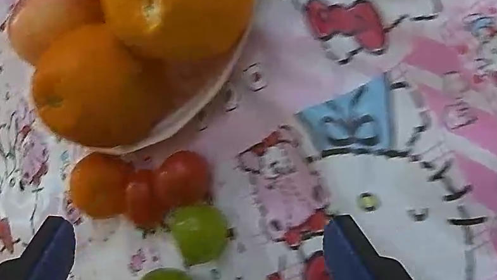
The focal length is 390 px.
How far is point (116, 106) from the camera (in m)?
0.20
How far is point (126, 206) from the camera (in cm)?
23.9
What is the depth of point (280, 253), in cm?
19.7
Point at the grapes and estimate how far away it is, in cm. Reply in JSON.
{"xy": [199, 234], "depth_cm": 20.7}
